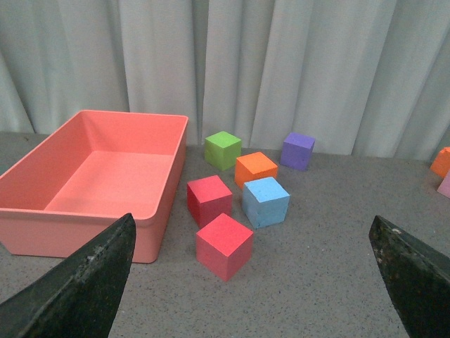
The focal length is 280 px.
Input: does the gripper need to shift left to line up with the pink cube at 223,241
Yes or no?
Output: yes
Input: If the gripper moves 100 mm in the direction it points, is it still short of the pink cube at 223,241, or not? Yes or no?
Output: yes
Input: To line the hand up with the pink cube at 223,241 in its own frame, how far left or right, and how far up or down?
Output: left 11 mm and down 207 mm
